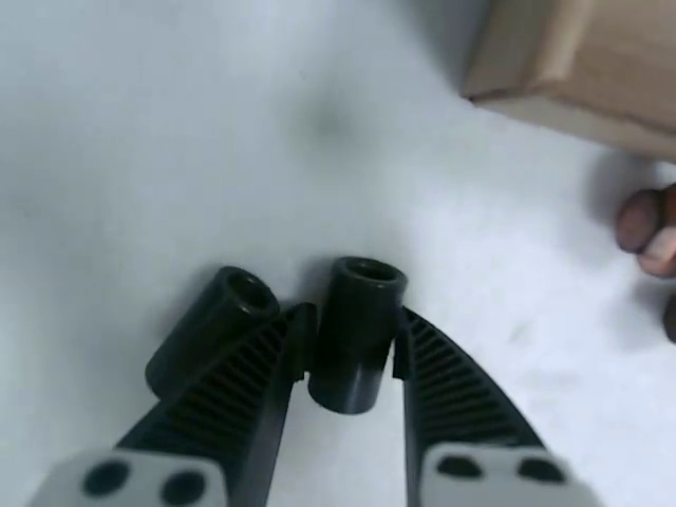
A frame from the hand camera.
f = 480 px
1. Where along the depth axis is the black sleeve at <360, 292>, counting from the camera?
It's roughly 10.4 centimetres from the lens.
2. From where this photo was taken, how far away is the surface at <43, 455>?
Close to 14.9 centimetres.
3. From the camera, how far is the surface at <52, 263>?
That's 12.4 centimetres.
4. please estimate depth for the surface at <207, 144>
10.9 centimetres from the camera.
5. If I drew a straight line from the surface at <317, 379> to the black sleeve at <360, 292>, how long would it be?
My estimate is 2.8 centimetres.
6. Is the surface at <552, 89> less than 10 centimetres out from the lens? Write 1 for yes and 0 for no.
1
